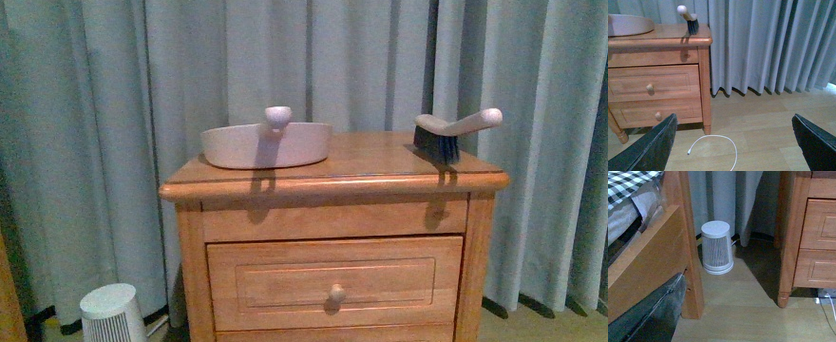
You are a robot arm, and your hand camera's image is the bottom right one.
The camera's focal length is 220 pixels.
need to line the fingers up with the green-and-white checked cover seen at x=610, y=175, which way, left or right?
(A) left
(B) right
(A) left
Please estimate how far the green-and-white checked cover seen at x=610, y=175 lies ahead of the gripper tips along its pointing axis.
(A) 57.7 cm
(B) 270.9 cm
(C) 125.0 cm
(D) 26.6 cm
(D) 26.6 cm
